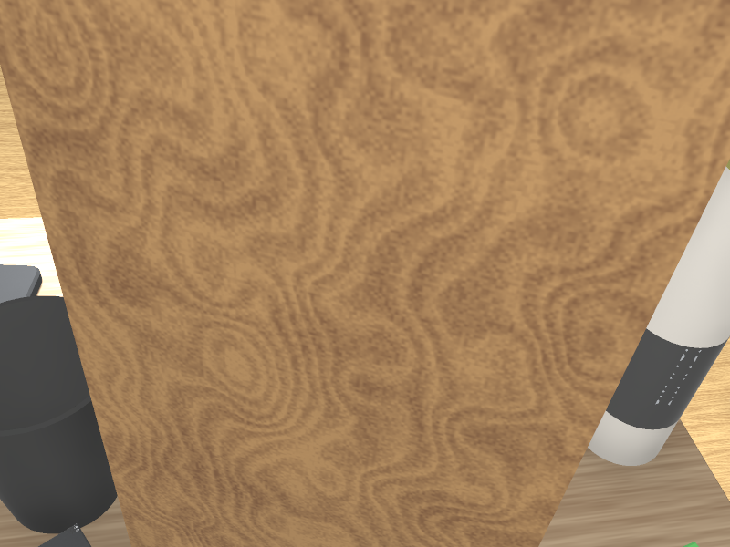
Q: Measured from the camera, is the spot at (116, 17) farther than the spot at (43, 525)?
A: no
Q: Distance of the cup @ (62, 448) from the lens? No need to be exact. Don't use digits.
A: thirty-five centimetres
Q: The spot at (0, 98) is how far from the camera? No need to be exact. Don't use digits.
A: two hundred twenty-one centimetres
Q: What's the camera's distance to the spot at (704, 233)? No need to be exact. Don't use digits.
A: thirty-seven centimetres
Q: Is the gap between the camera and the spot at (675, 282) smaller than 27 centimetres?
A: no
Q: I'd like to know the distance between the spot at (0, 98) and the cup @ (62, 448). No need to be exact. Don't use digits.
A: two hundred nineteen centimetres
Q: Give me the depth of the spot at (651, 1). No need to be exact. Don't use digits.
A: fourteen centimetres
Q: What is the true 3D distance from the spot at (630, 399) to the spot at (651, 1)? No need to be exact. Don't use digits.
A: thirty-four centimetres
